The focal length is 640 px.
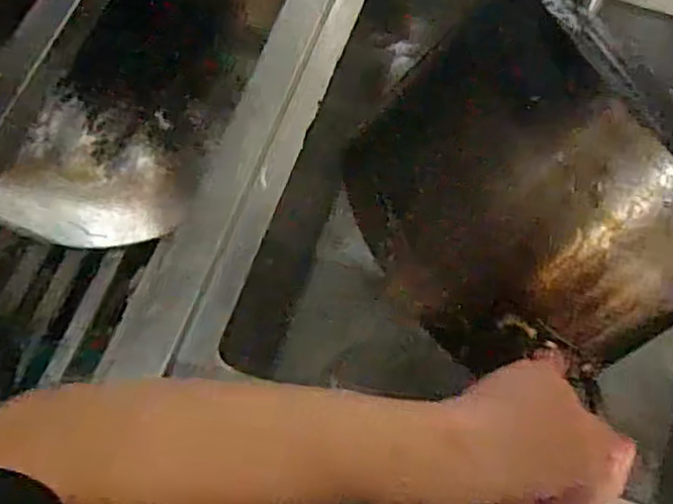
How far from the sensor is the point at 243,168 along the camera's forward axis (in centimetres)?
63.4

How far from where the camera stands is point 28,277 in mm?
790

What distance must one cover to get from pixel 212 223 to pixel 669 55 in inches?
21.64

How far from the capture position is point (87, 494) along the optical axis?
371mm

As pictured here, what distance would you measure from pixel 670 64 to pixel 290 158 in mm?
462

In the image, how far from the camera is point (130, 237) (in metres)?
0.784

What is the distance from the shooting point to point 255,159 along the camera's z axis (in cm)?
63.6

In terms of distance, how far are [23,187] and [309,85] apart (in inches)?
12.76

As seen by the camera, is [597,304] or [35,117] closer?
[597,304]

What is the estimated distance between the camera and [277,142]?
2.103ft

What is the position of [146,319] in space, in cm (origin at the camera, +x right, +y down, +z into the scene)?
(-16.1, 5.3, 61.6)

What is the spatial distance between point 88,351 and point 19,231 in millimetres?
156

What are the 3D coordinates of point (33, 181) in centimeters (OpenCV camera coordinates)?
(-31.6, -8.3, 74.4)

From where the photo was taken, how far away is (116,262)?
0.826 metres

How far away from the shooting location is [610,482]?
446 millimetres

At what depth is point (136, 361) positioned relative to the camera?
1.984ft

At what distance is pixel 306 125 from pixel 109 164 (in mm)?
223

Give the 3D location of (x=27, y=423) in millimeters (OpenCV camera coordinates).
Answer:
(-144, 78, 355)

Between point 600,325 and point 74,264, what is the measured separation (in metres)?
0.616

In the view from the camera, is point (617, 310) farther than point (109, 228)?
No
